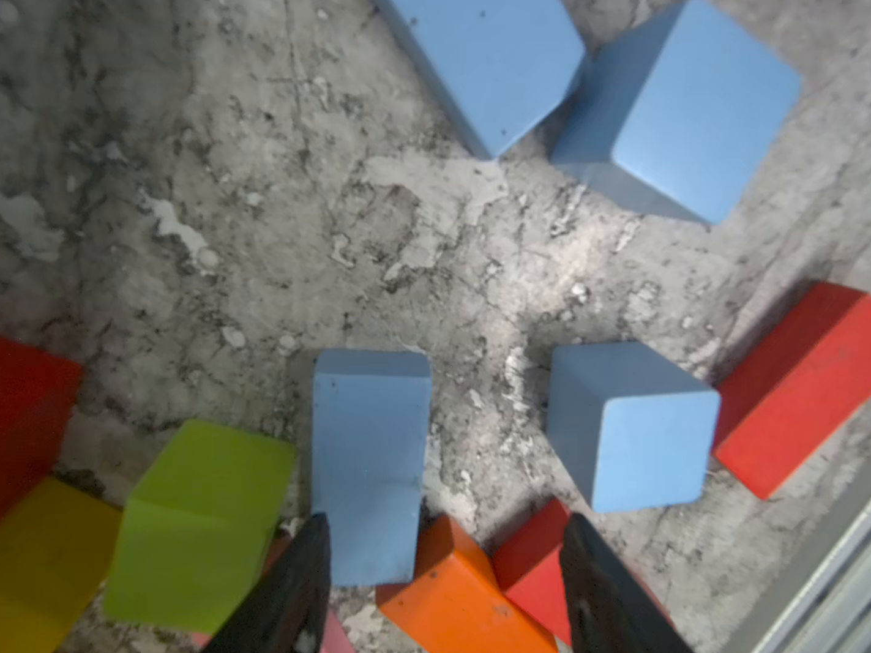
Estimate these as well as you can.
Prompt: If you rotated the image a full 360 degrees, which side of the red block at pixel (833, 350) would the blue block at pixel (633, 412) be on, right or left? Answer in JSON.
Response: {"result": "left"}

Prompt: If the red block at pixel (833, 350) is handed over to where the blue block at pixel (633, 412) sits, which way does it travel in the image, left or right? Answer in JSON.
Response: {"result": "left"}

